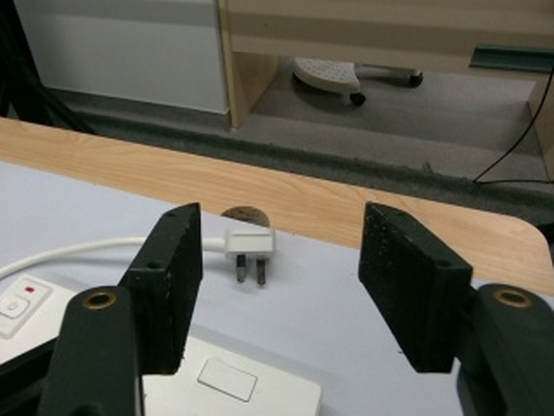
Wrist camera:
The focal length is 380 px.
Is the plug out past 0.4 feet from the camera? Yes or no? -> Yes.
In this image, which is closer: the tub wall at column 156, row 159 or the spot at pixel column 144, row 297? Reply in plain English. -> I don't see any tub wall in this image.
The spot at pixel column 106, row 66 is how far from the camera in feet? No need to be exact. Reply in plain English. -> Around 5 feet.
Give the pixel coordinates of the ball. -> The camera can't see the ball from here.
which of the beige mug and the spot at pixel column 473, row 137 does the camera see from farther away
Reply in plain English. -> I don't see a beige mug.
